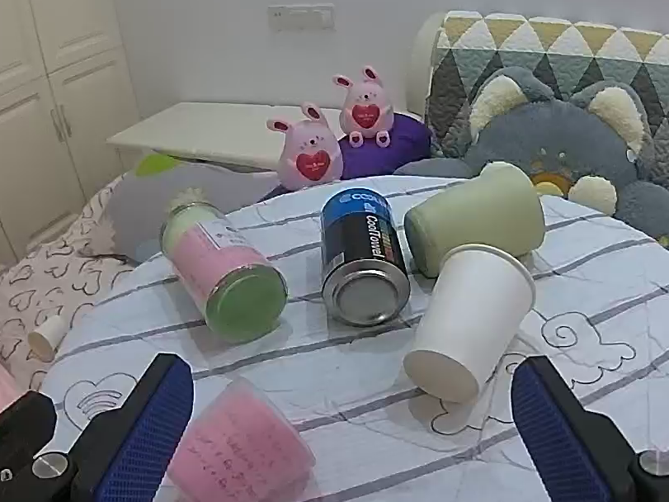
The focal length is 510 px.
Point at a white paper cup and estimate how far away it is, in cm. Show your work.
Position in the image: (484, 293)
Opposite edges: (442, 398), (501, 249)
Span in pixels = √((501 - 442)² + (398 - 249)²) = 160 px
Actual span ≈ 10.7 cm
Distance from the camera = focal length · actual span / span in pixels = 510 · 10.7 / 160 = 34.1 cm
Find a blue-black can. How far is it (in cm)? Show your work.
Position in the image: (365, 278)
Opposite edges: (323, 258), (403, 257)
Span in pixels = √((403 - 323)² + (258 - 257)²) = 80 px
Actual span ≈ 6.1 cm
Distance from the camera = focal length · actual span / span in pixels = 510 · 6.1 / 80 = 38.9 cm
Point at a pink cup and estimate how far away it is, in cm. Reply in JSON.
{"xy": [242, 450], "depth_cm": 24.2}
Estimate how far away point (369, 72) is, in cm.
105.4
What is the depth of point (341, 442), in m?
0.301
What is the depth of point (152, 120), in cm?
179.9
